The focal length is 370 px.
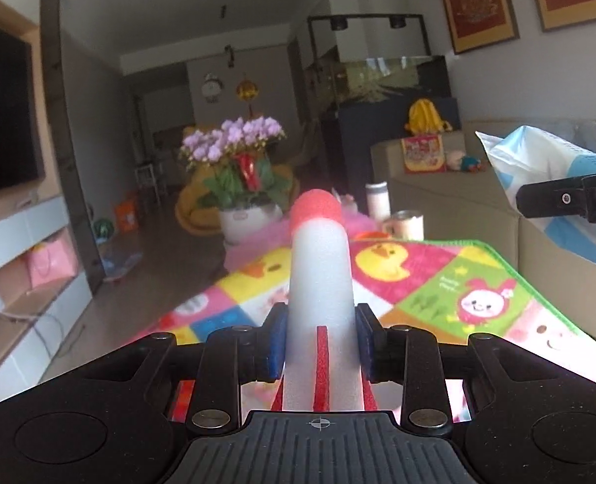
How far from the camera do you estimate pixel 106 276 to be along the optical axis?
254.4cm

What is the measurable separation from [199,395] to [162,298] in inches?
87.56

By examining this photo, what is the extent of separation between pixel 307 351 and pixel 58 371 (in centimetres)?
180.8

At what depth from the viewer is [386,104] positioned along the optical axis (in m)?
2.360

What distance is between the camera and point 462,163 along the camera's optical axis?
184.9 centimetres

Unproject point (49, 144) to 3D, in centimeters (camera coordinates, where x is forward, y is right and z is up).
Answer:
(196.7, -165.1, 61.4)

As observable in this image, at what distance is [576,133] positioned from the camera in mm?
1315

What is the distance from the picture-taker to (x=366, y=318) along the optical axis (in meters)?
0.121

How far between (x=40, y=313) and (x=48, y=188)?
91.3cm

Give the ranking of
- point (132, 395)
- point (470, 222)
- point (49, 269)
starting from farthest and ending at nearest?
point (49, 269)
point (470, 222)
point (132, 395)

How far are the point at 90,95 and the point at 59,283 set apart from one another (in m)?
2.667

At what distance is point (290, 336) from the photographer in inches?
5.08

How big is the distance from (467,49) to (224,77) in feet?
13.623

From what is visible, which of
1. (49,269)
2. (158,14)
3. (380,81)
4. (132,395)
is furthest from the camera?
(158,14)

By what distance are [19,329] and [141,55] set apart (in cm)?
489.9

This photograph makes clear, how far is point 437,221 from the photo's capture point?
1746 millimetres

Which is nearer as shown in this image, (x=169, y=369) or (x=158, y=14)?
(x=169, y=369)

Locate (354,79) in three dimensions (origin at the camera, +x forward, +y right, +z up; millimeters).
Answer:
(2457, 400, 1170)

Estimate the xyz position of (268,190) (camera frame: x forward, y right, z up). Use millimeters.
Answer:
(1367, -111, 193)

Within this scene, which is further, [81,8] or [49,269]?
[81,8]

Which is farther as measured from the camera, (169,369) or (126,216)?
(126,216)

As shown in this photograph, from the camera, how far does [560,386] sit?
60 millimetres

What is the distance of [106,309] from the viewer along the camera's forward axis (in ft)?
6.702
